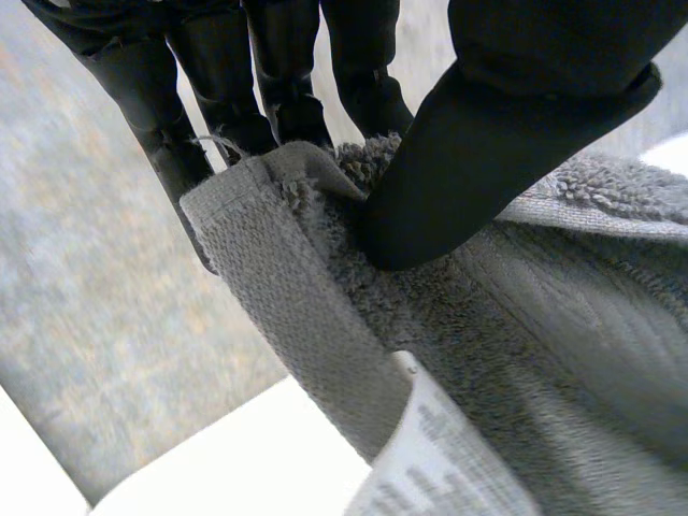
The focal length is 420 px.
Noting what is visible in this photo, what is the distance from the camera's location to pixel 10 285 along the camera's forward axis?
1.850 ft

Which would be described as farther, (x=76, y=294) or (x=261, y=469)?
(x=76, y=294)

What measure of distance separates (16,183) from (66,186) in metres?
0.058

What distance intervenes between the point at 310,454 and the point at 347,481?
0.077 meters

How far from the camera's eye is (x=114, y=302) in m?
0.598

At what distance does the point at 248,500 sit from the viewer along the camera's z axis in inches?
16.99

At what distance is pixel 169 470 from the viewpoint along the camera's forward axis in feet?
1.899

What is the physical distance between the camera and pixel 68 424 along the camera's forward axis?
590mm

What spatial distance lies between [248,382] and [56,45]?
1.771ft

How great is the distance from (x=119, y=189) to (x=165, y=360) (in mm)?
254

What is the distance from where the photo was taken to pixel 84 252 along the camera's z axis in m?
0.584

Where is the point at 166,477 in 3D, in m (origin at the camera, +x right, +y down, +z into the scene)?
(-0.242, 0.293, 0.566)

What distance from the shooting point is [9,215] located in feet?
1.832

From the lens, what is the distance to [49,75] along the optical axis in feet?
1.838

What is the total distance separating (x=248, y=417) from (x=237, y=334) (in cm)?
12.2

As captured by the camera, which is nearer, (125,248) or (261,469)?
(261,469)

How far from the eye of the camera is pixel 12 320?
1.860 ft

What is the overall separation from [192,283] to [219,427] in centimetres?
21.7

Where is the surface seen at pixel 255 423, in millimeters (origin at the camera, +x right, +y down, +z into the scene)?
(-124, 224, 583)

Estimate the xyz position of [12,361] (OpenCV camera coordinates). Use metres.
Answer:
(-0.453, 0.137, 0.569)
